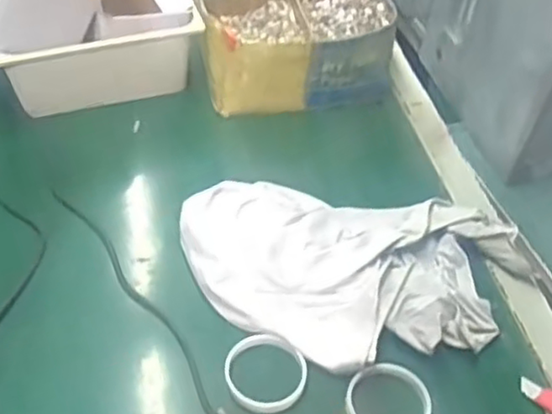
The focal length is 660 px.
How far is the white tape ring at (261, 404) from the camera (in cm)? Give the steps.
Opposite edges: (224, 373), (308, 373)
Physical size: about 8.7 cm
Apparent size = 308 - 224 = 84 px
Distance = focal length * physical size / apparent size = 660 * 8.7 / 84 = 68.4 cm
